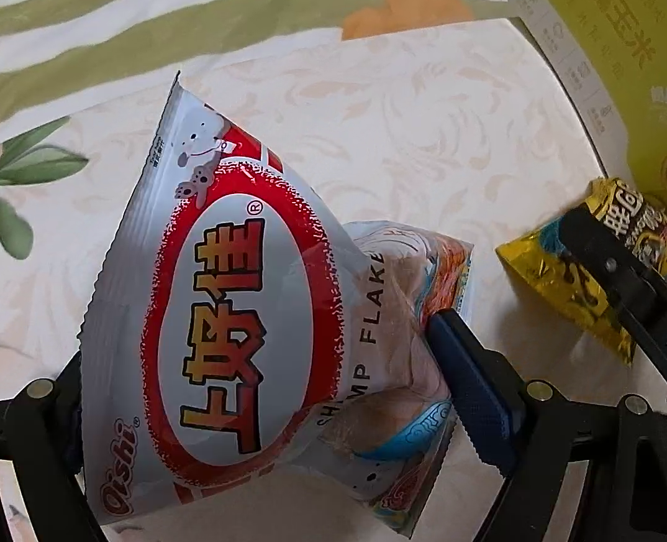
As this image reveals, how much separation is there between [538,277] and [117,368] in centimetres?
18.7

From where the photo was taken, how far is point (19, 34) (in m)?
0.295

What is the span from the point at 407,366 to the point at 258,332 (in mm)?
37

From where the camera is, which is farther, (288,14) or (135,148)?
(288,14)

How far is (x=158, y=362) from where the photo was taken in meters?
0.069

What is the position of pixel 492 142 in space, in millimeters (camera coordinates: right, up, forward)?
(95, 72, 201)

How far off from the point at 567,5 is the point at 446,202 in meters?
0.190

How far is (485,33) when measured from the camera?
231 millimetres

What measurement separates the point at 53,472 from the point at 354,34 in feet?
1.673

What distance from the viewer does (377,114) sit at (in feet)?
0.606

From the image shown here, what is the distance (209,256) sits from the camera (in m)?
0.074

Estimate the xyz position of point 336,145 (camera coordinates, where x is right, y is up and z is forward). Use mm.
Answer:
(2, 59, 173)

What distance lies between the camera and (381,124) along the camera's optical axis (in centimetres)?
18.3

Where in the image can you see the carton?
(665, 101)

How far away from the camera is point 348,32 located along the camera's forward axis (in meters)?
0.419

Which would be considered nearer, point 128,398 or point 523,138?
point 128,398

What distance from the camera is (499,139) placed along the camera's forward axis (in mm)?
203

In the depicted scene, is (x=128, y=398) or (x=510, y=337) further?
(x=510, y=337)
